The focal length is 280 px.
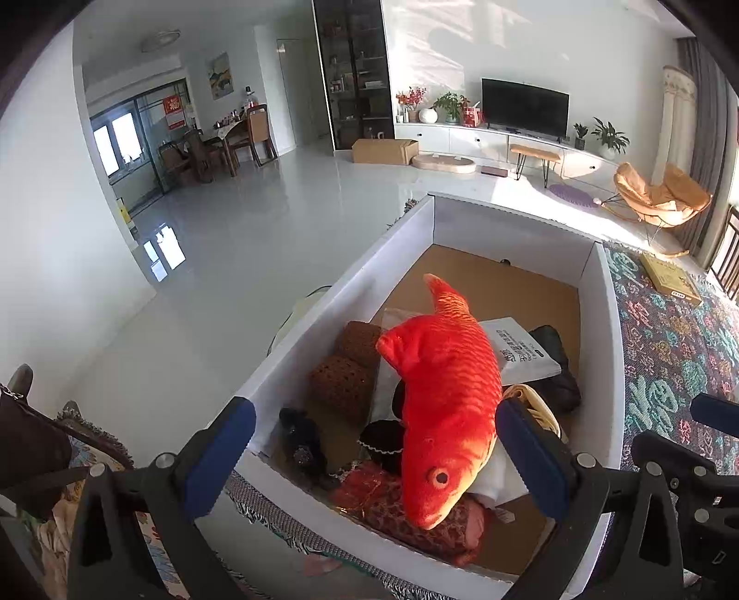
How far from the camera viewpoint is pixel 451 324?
7.52 inches

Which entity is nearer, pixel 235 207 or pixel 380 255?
pixel 380 255

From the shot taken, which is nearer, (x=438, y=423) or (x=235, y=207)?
(x=438, y=423)

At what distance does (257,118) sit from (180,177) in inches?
63.93

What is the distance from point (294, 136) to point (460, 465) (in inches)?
183.95

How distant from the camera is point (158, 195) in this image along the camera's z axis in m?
3.38

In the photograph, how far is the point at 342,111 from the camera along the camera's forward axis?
267.3 cm

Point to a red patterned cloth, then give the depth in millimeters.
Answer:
[457,533], 176 millimeters

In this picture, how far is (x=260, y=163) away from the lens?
341.6 cm

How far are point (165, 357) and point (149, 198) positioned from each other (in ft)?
12.81

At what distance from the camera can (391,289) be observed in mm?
408

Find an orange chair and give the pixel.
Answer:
(660, 194)

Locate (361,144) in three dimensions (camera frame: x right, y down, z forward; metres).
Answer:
(-0.128, -1.774, 2.541)

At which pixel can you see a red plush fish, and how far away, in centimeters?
[443,392], 15.4 centimeters

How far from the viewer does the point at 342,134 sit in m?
2.87

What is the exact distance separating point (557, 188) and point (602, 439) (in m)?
2.70

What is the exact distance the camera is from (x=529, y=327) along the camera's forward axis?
0.34 metres

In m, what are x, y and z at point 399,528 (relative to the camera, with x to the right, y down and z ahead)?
(0.022, 0.180, 0.193)

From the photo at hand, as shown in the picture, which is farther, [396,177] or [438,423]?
[396,177]

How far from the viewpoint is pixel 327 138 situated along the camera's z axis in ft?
12.34

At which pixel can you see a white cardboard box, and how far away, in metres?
(332, 332), 0.297 metres
